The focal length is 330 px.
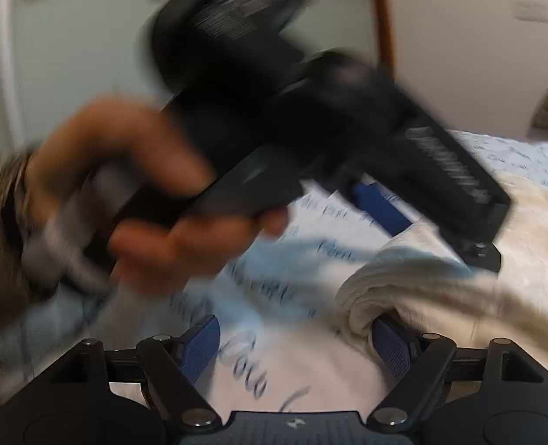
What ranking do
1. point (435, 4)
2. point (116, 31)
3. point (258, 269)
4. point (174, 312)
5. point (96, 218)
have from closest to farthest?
point (96, 218) → point (174, 312) → point (258, 269) → point (116, 31) → point (435, 4)

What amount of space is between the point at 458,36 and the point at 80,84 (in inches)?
58.90

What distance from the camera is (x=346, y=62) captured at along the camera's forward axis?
8.0 centimetres

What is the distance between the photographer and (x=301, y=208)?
34.1 centimetres

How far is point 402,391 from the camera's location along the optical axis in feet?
0.200

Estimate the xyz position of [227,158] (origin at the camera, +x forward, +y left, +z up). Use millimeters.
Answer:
(114, 17, 23)

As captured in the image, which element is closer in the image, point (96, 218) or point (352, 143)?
point (352, 143)

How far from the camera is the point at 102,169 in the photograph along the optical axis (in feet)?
0.351

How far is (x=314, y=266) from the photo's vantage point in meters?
0.234

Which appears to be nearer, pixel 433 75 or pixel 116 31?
pixel 116 31

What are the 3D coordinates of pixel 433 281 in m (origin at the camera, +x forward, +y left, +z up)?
(0.123, -0.066, -0.024)

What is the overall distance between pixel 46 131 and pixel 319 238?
795mm

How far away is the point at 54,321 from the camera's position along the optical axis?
0.659 ft

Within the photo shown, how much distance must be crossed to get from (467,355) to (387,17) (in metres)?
1.751

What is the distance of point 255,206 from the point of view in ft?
0.416

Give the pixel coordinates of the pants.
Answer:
(518,284)

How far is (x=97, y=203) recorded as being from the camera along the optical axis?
109 mm

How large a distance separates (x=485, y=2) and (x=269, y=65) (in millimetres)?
1578
